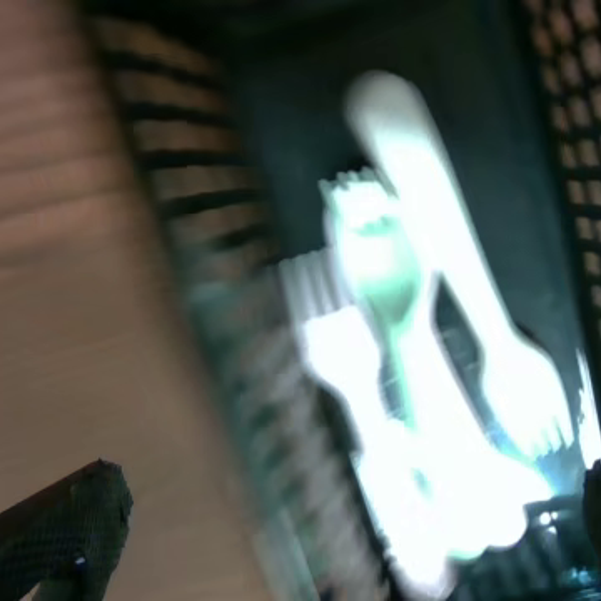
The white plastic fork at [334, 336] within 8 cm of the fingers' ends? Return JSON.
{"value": false}

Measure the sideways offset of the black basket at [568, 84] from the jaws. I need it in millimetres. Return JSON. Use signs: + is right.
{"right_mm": 78}

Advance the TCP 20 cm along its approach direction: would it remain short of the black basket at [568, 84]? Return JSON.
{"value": false}

